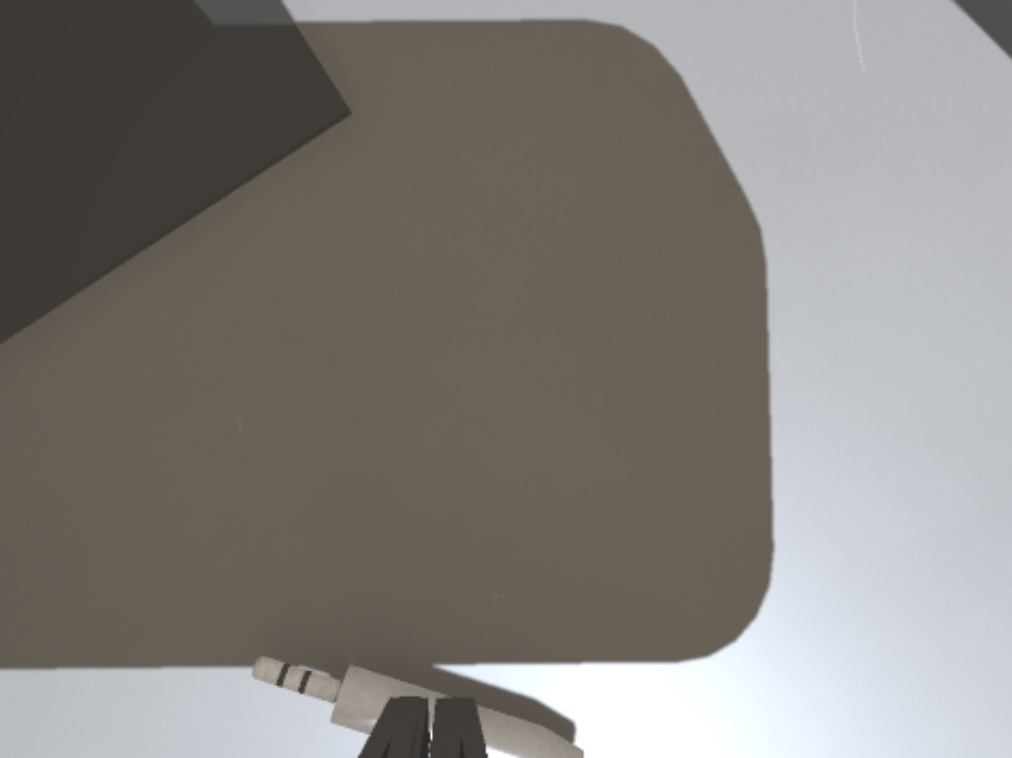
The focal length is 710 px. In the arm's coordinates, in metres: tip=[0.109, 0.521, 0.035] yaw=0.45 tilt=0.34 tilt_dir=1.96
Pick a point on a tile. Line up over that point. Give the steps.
Tile: at (107, 139)
Where the gripper would land: (441, 668)
Error right in the image ≈ -0.052 m
Error up in the image ≈ 0.084 m
Image right, in the arm's axes = (cos(yaw), sin(yaw)) = (cos(0.45), sin(0.45)) = (0.900, 0.435)
Image up, in the arm's axes = (-sin(yaw), cos(yaw)) = (-0.435, 0.900)
Move = error right × image right + error up × image up = -0.052 × (0.900, 0.435) + 0.084 × (-0.435, 0.900) = (-0.083, 0.053) m
Target = tip + move = (0.109, 0.521) + (-0.083, 0.053) = (0.026, 0.574) m
Distance to move = √((-0.083)² + 0.053²) = 0.098 m
Lined up already (within 0.02 m)? 0.098 ≥ 0.02, so no
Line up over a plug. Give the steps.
Plug: at (503, 733)
Where the gripper would land: (441, 668)
Error right in the image ≈ 0.010 m
Error up in the image ≈ -0.007 m
Image right, in the arm's axes = (cos(yaw), sin(yaw)) = (cos(0.45), sin(0.45)) = (0.900, 0.435)
Image up, in the arm's axes = (-sin(yaw), cos(yaw)) = (-0.435, 0.900)
Move = error right × image right + error up × image up = 0.010 × (0.900, 0.435) + (-0.007) × (-0.435, 0.900) = (0.012, -0.002) m
Target = tip + move = (0.109, 0.521) + (0.012, -0.002) = (0.121, 0.519) m
Distance to move = √(0.012² + (-0.002)²) = 0.012 m
Lined up already (within 0.02 m)? 0.012 < 0.02, so yes
